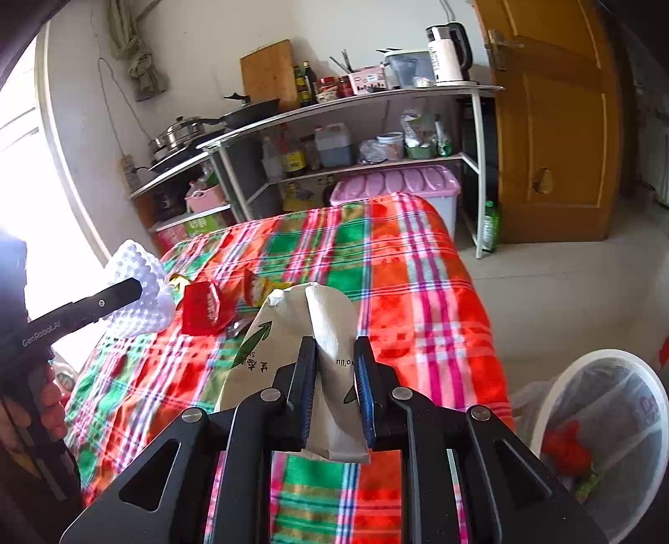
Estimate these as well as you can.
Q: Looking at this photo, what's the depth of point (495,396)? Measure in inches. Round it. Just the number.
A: 6
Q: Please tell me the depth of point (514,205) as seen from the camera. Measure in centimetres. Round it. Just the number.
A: 90
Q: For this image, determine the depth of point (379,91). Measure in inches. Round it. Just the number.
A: 27
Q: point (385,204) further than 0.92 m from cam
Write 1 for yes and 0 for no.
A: 0
